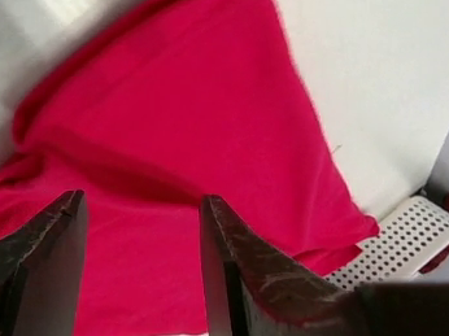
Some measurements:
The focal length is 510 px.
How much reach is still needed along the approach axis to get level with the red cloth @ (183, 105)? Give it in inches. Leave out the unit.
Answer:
2.6
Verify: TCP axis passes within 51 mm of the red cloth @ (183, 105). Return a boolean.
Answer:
True
